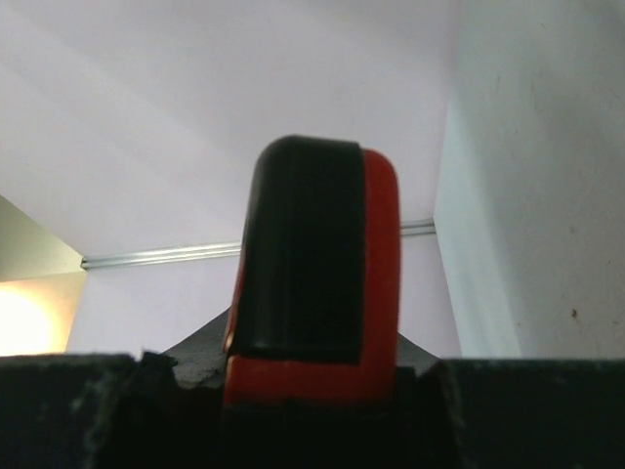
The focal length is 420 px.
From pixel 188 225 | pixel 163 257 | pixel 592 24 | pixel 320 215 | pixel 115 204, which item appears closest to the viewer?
pixel 320 215

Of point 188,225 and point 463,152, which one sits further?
point 188,225

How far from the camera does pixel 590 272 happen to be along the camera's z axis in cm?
31.3

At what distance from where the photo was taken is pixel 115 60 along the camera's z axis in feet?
2.039

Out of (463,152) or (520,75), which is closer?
(520,75)

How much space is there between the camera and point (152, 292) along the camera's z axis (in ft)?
3.493

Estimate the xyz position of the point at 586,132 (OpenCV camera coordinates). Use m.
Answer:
(0.192, -0.072, 0.298)

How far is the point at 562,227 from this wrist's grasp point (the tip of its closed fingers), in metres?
0.291

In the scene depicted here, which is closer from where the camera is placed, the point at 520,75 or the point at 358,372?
the point at 358,372

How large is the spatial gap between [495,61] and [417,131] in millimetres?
303

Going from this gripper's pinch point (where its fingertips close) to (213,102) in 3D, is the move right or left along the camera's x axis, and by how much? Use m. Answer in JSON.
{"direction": "left", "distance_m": 0.160}

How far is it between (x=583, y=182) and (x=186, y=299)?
0.918 metres

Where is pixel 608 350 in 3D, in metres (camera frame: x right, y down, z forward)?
(0.208, 0.081, 0.298)

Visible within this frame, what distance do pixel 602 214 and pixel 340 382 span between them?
302mm

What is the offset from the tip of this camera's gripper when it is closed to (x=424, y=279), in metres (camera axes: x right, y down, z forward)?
(0.265, 0.088, 0.838)

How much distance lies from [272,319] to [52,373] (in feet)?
0.108

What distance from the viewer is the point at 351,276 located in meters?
0.065

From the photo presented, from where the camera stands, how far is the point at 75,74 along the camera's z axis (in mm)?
641

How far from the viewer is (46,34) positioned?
58.4cm

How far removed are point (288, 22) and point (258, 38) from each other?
0.163 ft

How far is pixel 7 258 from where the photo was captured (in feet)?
4.463

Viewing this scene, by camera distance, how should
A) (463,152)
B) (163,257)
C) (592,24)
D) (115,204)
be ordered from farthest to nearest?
(163,257) > (115,204) > (463,152) > (592,24)

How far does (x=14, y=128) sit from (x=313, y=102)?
0.540 m

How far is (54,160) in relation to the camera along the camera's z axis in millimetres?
804

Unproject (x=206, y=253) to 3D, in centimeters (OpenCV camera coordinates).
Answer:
(-27.7, 5.0, 108.6)

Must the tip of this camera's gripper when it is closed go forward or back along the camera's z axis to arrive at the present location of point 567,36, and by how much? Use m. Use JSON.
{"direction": "forward", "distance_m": 0.159}

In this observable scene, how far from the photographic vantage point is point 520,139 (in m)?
0.420
